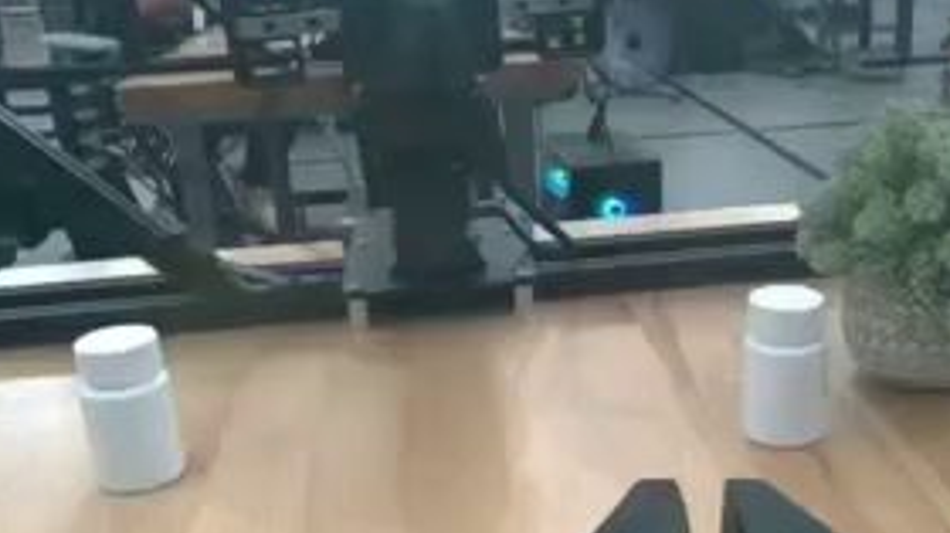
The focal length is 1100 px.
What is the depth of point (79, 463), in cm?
54.2
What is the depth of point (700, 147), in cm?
432.1
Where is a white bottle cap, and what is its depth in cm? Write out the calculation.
Position in the image: (120, 351)
Opposite edges: (76, 358), (161, 358)
Apparent size = 161 − 76 = 85 px
Actual size ≈ 3.6 cm
Depth = focal length × actual size ÷ apparent size = 1100 × 3.6 ÷ 85 = 46.6 cm
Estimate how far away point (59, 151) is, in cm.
66.4
